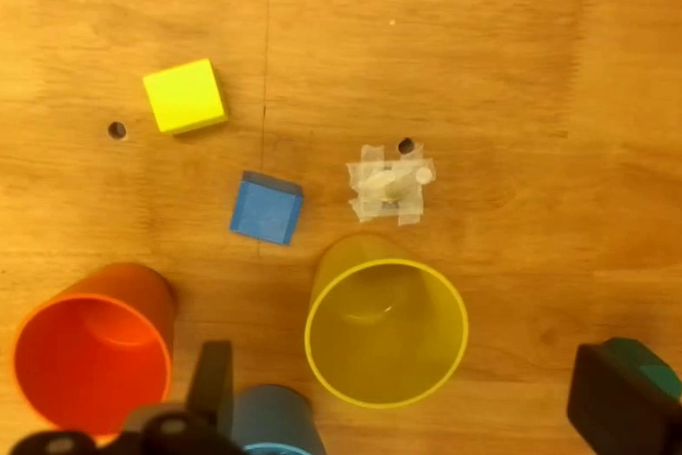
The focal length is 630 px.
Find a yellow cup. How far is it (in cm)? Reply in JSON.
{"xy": [386, 334], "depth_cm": 37.1}
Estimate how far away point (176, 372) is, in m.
0.404
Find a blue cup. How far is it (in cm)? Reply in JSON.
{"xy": [279, 419], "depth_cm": 35.5}
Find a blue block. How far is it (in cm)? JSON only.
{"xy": [268, 207], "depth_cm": 33.7}
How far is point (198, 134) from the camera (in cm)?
35.3
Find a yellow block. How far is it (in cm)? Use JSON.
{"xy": [185, 96], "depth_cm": 31.7}
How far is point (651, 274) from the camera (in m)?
0.383
